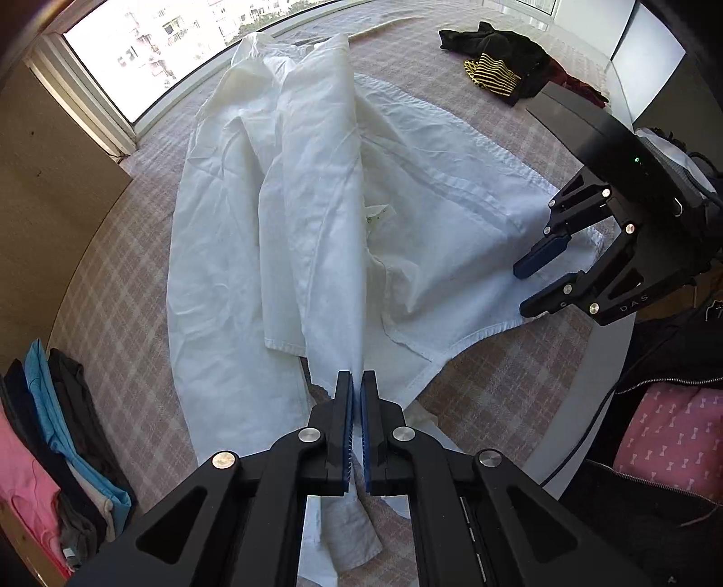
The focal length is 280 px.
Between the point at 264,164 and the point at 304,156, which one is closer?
the point at 304,156

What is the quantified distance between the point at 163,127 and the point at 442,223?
457 mm

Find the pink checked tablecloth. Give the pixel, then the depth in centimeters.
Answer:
(135,280), 23.2 centimeters

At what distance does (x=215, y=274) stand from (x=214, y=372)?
78 millimetres

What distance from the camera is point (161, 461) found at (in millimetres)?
184

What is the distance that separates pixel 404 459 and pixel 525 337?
0.573 feet

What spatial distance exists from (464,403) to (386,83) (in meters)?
0.373

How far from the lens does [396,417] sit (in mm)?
88

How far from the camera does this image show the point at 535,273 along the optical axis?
7.89 inches

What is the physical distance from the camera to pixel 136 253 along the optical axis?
0.240m

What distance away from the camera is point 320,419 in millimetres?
89

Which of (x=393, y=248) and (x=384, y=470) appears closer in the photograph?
(x=384, y=470)

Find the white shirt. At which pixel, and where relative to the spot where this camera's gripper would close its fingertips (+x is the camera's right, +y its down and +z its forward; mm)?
(316, 216), offset (-23, -85, 21)

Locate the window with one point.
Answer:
(158, 40)

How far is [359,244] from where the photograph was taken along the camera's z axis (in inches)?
5.38

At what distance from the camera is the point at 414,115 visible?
24.9cm

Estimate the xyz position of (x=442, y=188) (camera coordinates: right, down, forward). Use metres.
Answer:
(0.075, -0.103, 0.222)

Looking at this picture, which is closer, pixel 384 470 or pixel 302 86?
pixel 384 470

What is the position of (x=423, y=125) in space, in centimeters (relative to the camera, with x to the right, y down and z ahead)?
(7.0, -18.9, 24.2)

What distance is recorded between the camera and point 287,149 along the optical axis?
17.5cm
